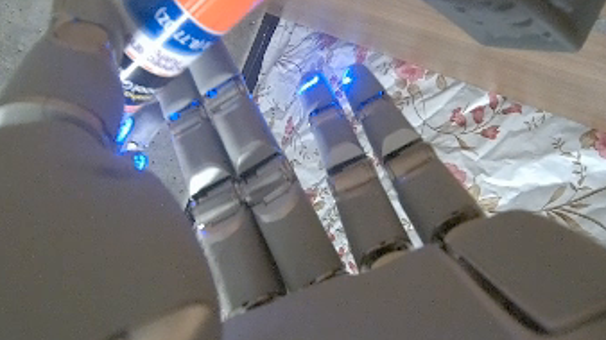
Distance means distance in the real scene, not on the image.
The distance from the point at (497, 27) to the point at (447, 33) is 24.6 centimetres.
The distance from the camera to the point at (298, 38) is 81.8 centimetres.
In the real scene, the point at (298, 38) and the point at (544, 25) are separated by 70.3 centimetres, point to point.
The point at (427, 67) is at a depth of 57.8 centimetres.
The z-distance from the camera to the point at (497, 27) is 17.1 centimetres.
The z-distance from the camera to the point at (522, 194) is 49.2 centimetres.
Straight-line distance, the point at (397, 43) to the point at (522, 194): 24.2 centimetres.
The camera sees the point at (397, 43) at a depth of 54.7 centimetres.
